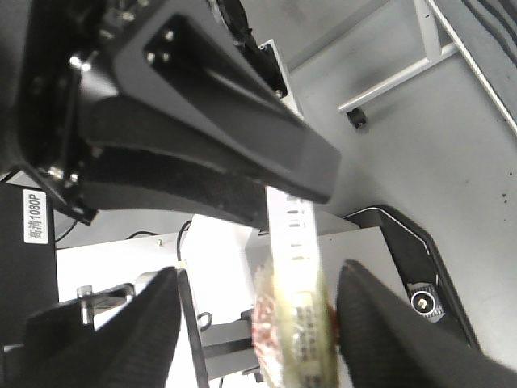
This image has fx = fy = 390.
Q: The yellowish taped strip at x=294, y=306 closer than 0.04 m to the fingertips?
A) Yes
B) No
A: A
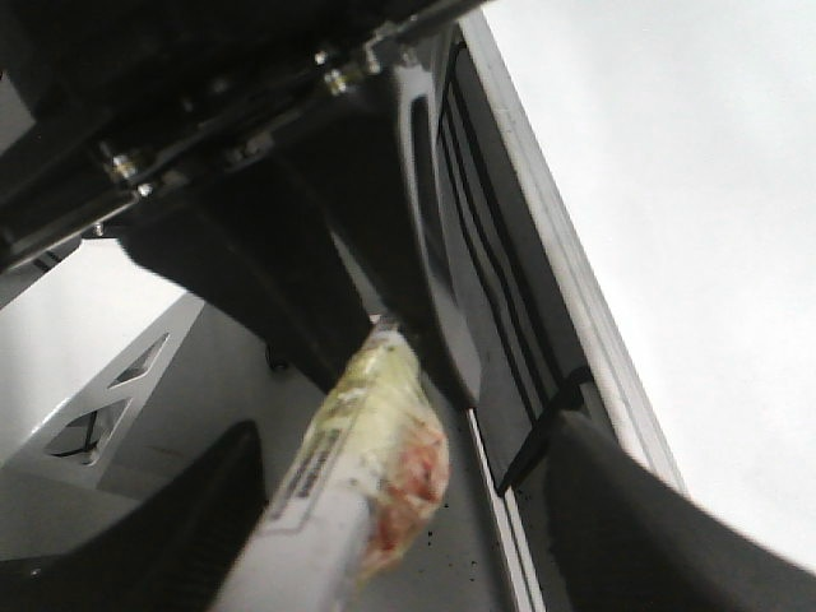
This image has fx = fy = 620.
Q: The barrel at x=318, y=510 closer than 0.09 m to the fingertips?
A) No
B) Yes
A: B
